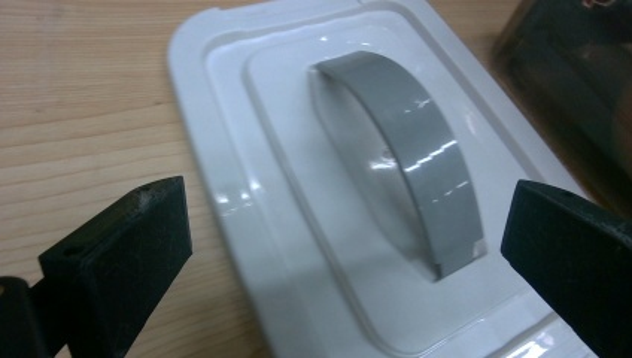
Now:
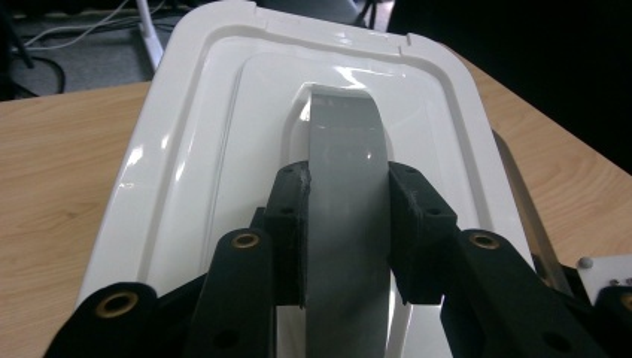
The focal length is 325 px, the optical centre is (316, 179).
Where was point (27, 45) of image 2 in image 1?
out of view
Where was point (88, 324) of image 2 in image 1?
on the gripper
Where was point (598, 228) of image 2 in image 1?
out of view
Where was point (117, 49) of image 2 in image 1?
out of view
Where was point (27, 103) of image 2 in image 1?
out of view
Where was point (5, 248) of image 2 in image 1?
out of view
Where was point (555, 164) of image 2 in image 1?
out of view
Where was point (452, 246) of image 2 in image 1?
on the gripper
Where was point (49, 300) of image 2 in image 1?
[129, 20]
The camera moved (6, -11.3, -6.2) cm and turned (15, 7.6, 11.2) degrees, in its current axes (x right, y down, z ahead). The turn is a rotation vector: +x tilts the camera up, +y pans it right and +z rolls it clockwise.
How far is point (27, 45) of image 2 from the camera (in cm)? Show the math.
In image 1: out of view, so can't triangulate
Depth: about 151.1 cm
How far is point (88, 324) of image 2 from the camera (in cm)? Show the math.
In image 1: it moves with the camera, so can't triangulate
Depth: about 5.2 cm
